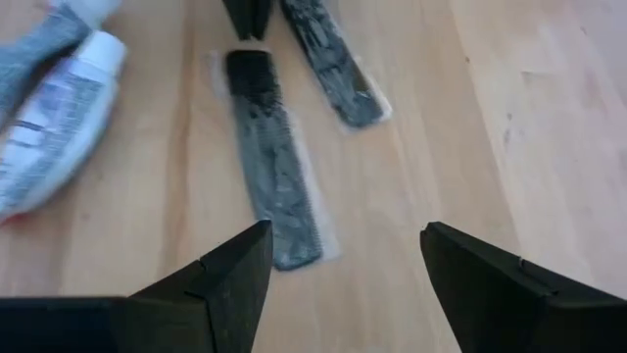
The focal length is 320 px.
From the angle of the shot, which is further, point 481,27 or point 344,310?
point 481,27

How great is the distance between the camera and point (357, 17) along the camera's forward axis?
0.720ft

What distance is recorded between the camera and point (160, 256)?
0.469ft

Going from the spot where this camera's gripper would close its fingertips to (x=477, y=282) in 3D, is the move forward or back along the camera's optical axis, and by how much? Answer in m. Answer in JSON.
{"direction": "back", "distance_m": 0.034}

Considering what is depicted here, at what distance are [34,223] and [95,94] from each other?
0.061m

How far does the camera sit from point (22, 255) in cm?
13.1

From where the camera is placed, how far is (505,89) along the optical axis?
23.1cm

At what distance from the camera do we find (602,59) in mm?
270

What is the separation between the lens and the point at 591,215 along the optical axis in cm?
21.1

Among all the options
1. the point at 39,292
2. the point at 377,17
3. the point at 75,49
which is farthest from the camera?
the point at 377,17

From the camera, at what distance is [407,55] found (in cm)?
21.9

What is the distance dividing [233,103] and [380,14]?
129 millimetres

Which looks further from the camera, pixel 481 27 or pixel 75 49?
pixel 481 27

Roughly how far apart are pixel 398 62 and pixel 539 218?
13.6 cm

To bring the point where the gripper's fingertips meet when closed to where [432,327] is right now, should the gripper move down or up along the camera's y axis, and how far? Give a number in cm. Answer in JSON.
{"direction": "down", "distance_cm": 5.8}

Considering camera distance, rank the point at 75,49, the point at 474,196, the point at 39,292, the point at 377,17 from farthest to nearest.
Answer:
the point at 377,17 → the point at 474,196 → the point at 75,49 → the point at 39,292

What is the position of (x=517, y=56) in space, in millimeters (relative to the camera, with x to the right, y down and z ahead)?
(159, -96, 246)

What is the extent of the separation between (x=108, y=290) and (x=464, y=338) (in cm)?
13.7

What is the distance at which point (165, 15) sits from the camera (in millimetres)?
184

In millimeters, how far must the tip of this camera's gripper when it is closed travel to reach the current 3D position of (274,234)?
58

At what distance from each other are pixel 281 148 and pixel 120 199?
3.22 inches

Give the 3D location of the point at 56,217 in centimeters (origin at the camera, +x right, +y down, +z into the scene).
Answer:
(-11.3, 1.7, 13.8)

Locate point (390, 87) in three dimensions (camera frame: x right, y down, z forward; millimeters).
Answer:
(49, -59, 206)

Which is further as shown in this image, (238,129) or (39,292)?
(238,129)

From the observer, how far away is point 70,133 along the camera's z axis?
0.134 meters

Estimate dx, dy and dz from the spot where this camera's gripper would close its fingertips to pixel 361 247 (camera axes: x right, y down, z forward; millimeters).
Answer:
(14, 18, 58)

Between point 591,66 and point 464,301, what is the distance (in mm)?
295
